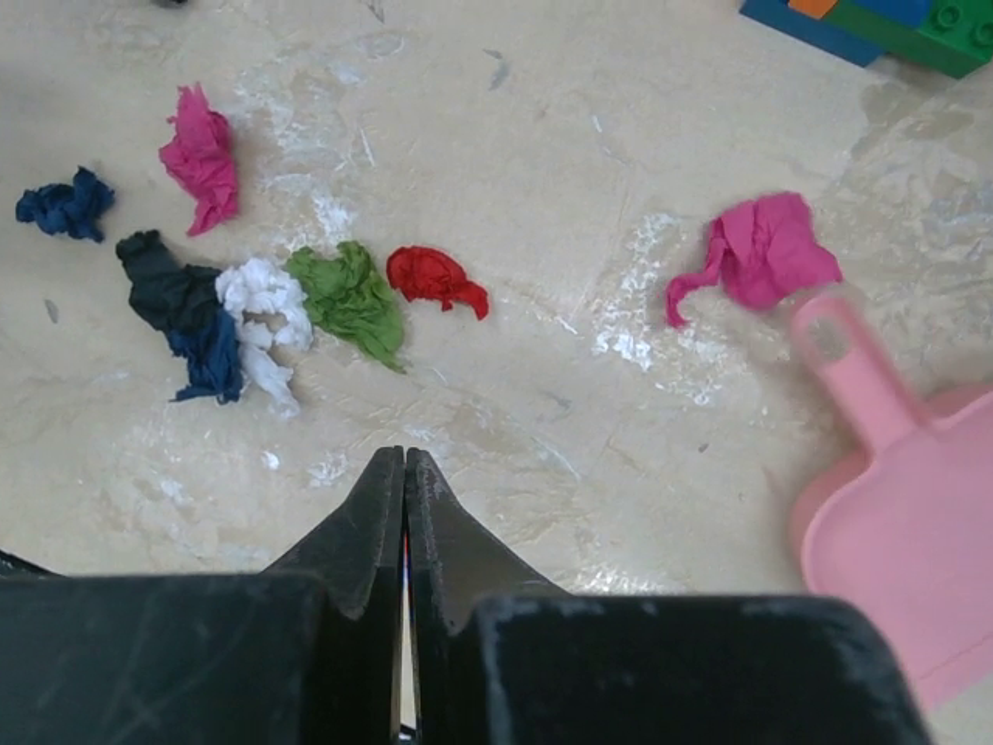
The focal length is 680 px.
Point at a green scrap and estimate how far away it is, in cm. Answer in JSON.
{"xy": [351, 303], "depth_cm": 33.4}
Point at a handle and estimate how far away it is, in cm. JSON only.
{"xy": [880, 407], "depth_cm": 30.9}
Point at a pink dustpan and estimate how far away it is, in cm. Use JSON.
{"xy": [927, 519], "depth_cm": 31.5}
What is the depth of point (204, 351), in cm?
34.1
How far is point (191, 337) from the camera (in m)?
0.340
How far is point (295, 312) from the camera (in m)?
0.343
